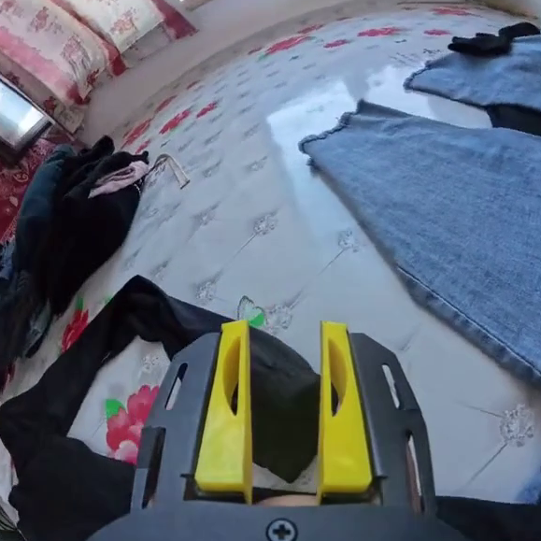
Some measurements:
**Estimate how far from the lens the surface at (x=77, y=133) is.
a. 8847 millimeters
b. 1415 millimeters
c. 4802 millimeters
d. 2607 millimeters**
b.

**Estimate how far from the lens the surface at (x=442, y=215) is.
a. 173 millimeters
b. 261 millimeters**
b.

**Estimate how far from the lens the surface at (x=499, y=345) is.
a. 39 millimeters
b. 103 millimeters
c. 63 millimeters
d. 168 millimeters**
d.

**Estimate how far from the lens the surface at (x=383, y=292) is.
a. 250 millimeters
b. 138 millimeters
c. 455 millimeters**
a.

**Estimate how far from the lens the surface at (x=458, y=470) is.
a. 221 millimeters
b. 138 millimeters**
b.

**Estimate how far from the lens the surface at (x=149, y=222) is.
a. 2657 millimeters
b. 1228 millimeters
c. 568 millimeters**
c.

